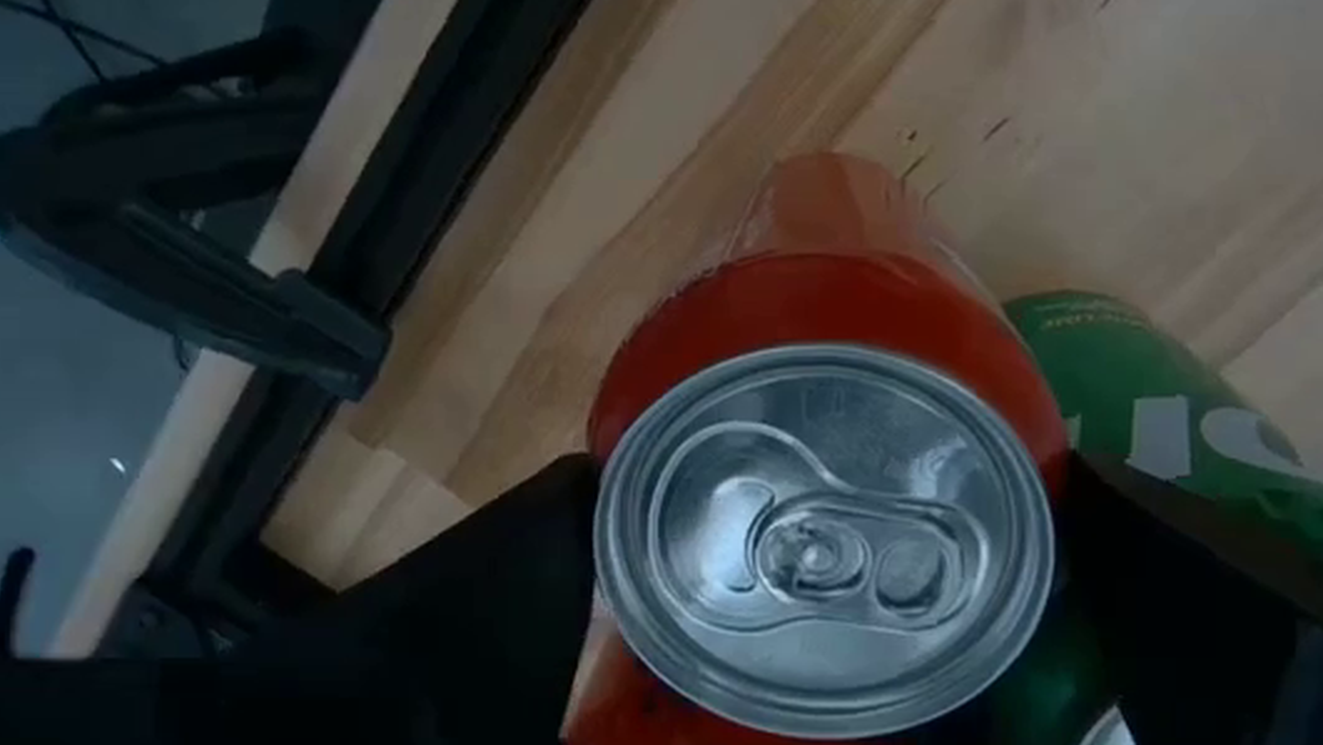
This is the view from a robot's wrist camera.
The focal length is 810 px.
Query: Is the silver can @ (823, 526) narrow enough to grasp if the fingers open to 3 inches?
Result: yes
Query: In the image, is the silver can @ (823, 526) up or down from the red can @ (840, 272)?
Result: down
